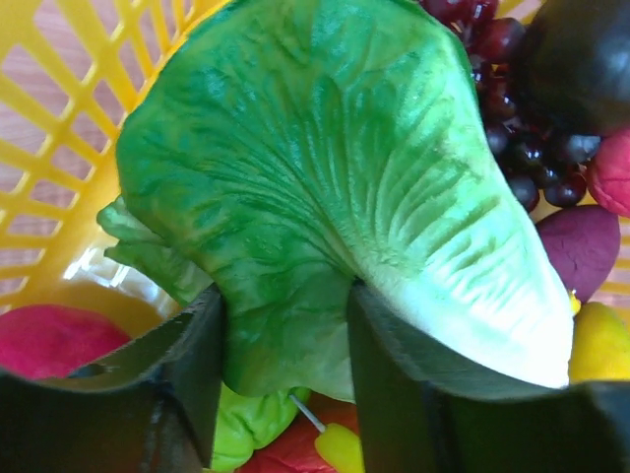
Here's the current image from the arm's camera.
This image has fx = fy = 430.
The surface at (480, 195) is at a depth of 11.6 centimetres.
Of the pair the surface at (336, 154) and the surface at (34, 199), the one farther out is the surface at (34, 199).
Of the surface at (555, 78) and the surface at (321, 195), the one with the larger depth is the surface at (555, 78).
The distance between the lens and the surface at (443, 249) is 11.6 centimetres.
